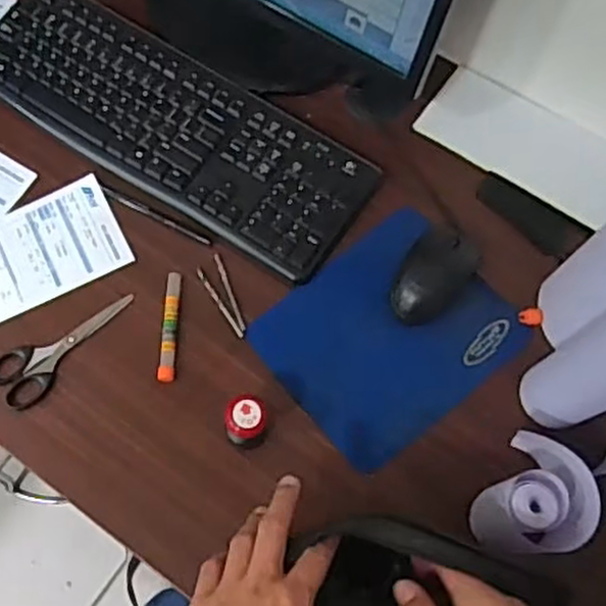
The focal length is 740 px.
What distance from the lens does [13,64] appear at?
30.14 inches

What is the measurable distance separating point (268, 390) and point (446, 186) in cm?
28.4

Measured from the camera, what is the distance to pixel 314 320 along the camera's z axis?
0.70 meters

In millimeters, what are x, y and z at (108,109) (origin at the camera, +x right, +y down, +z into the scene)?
(-202, -200, 758)

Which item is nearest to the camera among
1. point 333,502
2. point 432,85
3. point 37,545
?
point 333,502

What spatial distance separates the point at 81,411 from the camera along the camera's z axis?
0.66m

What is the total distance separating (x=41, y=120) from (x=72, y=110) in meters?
0.04

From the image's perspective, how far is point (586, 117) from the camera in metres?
0.77

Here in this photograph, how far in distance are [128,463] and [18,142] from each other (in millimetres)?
359

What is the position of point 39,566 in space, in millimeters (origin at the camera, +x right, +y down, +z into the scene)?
(-482, 484, 1294)

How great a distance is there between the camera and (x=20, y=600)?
1.28 meters

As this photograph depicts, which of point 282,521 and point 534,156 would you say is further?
point 534,156

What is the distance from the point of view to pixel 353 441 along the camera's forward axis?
0.67 metres

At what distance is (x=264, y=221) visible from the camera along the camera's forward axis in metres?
0.73

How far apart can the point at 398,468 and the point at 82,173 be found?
0.42 metres

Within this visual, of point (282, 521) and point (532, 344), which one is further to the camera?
point (532, 344)

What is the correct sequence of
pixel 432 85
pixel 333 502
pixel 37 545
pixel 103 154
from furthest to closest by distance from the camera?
pixel 37 545
pixel 432 85
pixel 103 154
pixel 333 502

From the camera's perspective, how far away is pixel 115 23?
78.9 centimetres

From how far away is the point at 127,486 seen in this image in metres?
0.65

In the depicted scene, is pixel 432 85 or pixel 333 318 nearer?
pixel 333 318

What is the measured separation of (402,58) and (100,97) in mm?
307

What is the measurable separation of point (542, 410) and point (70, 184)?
0.50 metres

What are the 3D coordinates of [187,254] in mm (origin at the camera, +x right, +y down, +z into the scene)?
(-114, -47, 719)
